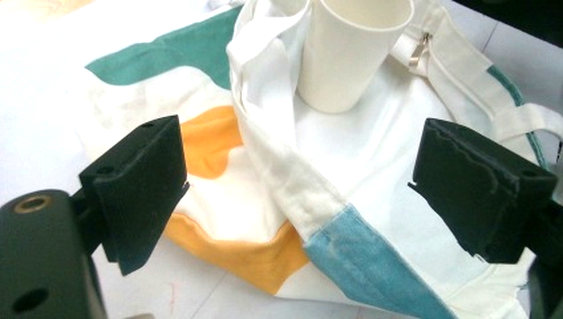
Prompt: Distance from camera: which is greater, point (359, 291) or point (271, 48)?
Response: point (271, 48)

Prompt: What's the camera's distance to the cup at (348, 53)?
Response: about 209 mm

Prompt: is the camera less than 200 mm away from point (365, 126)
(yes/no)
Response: no

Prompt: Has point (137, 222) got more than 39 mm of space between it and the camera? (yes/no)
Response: yes

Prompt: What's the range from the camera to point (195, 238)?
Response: about 177 mm

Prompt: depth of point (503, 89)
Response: about 245 mm

